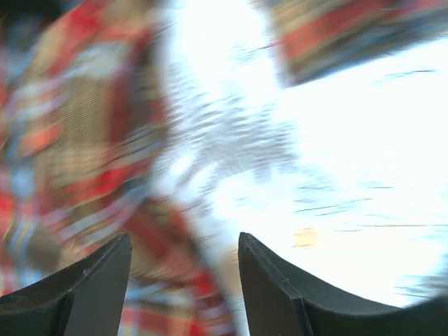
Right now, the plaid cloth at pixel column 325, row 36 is 17.1 centimeters from the gripper tips.
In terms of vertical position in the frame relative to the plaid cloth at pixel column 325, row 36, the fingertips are further down.
